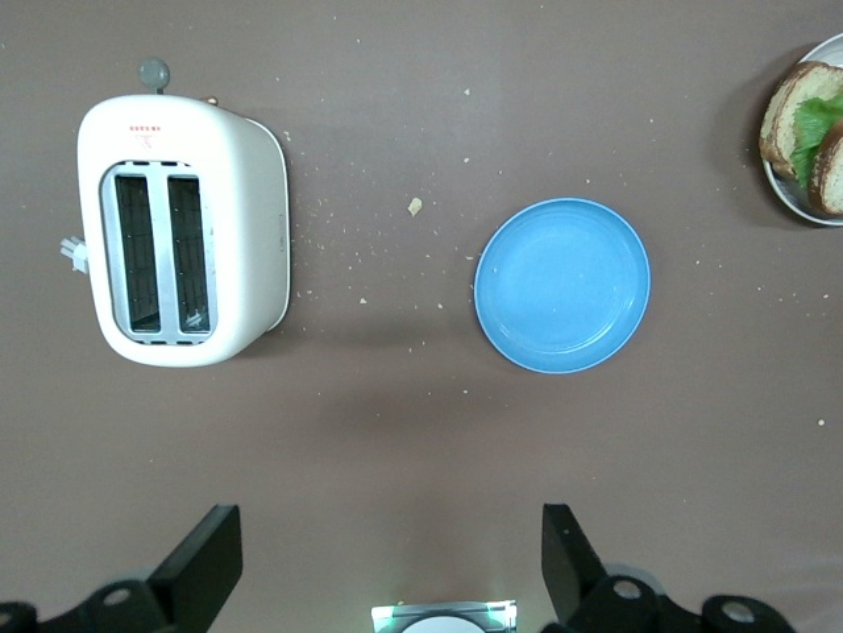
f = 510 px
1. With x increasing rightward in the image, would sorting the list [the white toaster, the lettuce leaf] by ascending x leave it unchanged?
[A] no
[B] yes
[B]
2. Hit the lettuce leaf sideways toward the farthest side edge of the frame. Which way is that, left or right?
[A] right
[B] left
[B]
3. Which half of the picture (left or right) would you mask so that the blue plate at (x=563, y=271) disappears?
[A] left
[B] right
[B]
